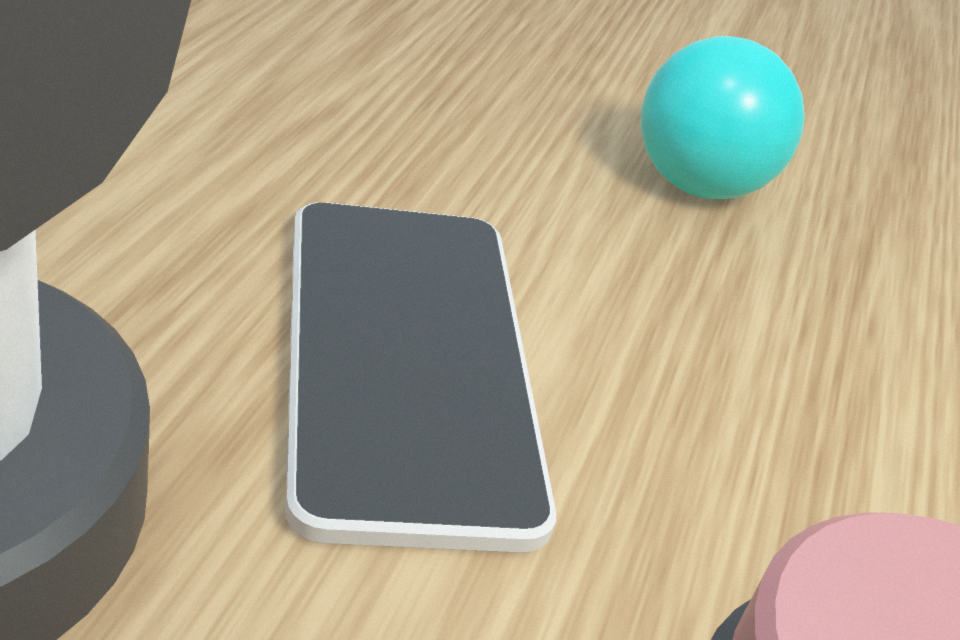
Could you check if the phone seen at (409, 386) is closer to the camera than 100 mm? (yes/no)

no

Which is the more distant of the spot at (913, 562) and the ball seen at (722, 117)? Reply in plain English.

I think the ball seen at (722, 117).

Pick the nearer of the spot at (749, 61) and the spot at (930, 82). Reply in plain English.

The spot at (749, 61) sits closer.

the spot at (215, 402) further than 700 mm from cam
(yes/no)

no

